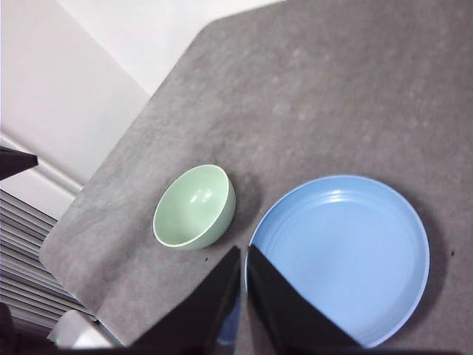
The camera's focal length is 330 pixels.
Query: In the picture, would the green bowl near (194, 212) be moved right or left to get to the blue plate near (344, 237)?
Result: right
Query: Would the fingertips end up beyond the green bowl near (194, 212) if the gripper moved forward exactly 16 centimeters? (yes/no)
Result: no
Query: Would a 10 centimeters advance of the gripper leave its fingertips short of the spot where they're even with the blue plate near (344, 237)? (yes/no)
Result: yes
